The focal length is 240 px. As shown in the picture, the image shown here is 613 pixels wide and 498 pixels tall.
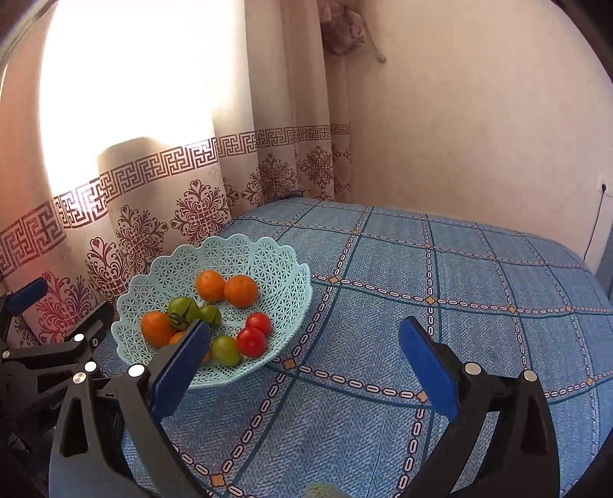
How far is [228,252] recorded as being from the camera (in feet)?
1.003

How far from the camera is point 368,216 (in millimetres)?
468

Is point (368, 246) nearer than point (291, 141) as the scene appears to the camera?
Yes

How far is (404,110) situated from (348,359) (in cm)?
104.6

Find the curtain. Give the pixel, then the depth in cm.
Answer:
(161,214), 39.1 cm

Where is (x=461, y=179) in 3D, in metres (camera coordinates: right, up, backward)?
(0.711, 0.334, -0.859)

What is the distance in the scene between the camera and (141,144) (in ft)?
1.024

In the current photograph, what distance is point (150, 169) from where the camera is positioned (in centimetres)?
34.7

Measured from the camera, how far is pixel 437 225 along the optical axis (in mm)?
426

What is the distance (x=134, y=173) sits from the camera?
32.0 cm

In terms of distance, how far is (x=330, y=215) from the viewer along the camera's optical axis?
0.471 m

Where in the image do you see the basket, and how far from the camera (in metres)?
[268,264], 0.288 metres

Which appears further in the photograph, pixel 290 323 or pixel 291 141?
pixel 291 141

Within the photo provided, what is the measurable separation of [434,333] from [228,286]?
0.756ft

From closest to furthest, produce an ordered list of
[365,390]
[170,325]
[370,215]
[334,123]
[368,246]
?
[365,390]
[170,325]
[368,246]
[370,215]
[334,123]

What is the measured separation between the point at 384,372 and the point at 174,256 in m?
0.282

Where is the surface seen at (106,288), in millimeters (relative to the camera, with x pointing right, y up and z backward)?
(-270, -49, -237)

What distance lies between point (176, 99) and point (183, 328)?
1.285ft

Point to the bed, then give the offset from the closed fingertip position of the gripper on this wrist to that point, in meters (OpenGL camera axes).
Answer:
(440, 325), offset (0.151, -0.044, -0.092)

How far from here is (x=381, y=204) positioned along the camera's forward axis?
1.104m
